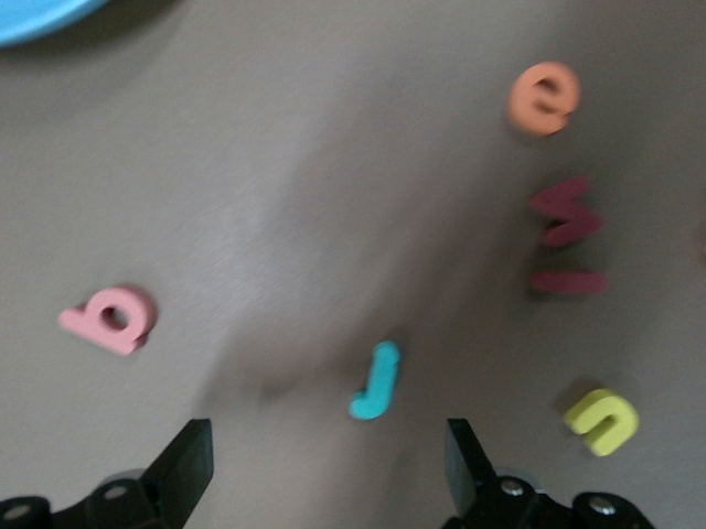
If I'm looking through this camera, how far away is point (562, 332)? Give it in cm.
About 19 cm.
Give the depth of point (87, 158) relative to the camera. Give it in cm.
About 17 cm.
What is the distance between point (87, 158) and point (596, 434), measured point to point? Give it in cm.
About 25 cm.
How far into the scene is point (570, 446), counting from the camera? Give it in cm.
About 19 cm.
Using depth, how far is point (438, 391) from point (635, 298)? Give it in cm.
About 10 cm.
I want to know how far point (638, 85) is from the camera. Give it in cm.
About 17 cm.
